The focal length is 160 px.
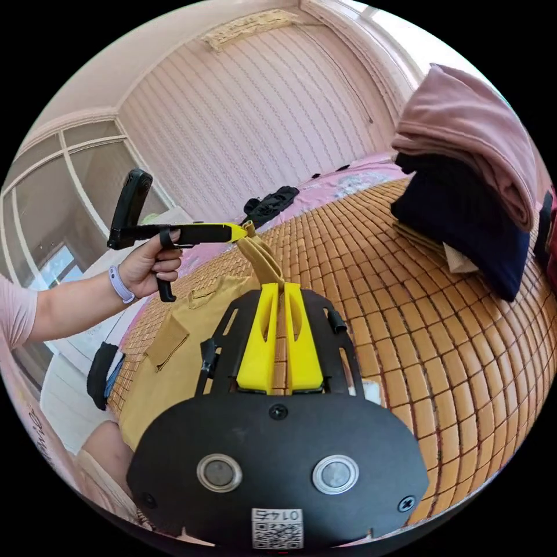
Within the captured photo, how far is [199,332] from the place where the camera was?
0.386 m

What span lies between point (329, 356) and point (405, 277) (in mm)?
233

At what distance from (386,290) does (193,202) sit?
84.65 inches

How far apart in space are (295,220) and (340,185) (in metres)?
0.385

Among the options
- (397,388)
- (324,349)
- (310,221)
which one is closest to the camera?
(324,349)

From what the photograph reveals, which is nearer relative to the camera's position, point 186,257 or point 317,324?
point 317,324

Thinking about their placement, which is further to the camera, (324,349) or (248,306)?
(248,306)

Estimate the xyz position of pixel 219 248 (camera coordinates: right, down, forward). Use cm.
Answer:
(-37.8, -23.1, 98.1)

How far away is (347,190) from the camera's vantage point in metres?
0.644

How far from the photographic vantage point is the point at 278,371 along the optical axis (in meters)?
0.212

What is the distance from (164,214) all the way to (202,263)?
122.7 centimetres

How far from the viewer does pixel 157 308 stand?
78.3 centimetres

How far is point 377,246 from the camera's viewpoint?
295 millimetres

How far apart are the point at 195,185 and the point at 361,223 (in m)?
1.922

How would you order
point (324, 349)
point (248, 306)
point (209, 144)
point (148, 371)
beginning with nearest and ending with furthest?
point (324, 349)
point (248, 306)
point (148, 371)
point (209, 144)

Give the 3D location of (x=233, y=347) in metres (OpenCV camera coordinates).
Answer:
(-0.021, 0.029, 0.071)

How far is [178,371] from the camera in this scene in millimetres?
309

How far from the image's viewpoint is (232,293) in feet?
1.484

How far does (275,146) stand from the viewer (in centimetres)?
124.8

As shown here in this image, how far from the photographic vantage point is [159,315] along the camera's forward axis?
0.675 metres

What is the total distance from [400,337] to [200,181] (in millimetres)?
2105

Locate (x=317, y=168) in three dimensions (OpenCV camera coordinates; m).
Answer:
(0.388, -1.155, 1.360)

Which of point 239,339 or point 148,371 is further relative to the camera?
point 148,371
